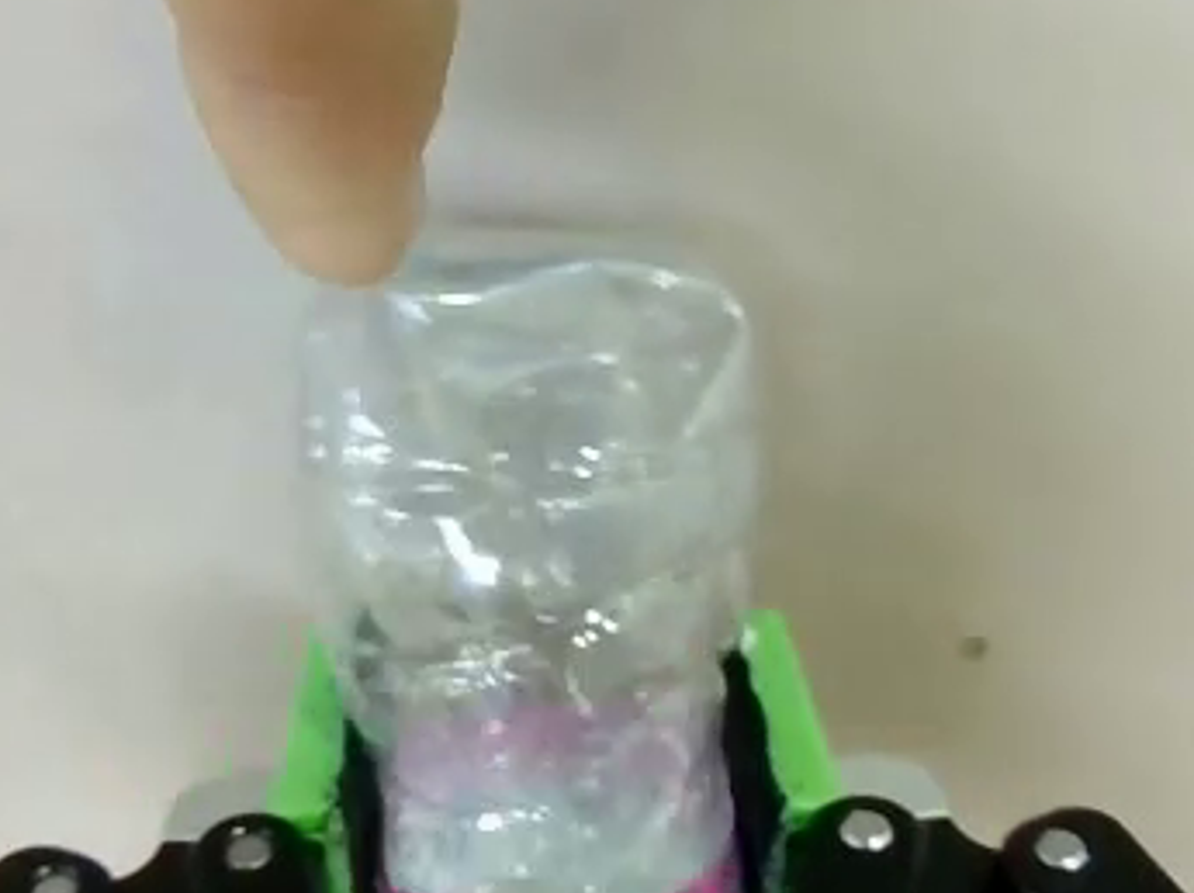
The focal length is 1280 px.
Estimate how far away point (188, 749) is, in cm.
17.5
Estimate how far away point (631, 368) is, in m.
0.129
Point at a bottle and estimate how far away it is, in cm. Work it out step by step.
Position in the image: (534, 444)
Endpoints: (342, 677), (719, 675)
Size in pixels = sqrt((719 - 342)**2 + (677 - 675)**2) = 377 px
Real size ~ 3.9 cm
Distance from the camera = focal length * real size / size in pixels = 1280 * 3.9 / 377 = 13.2 cm
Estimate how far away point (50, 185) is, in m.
0.164
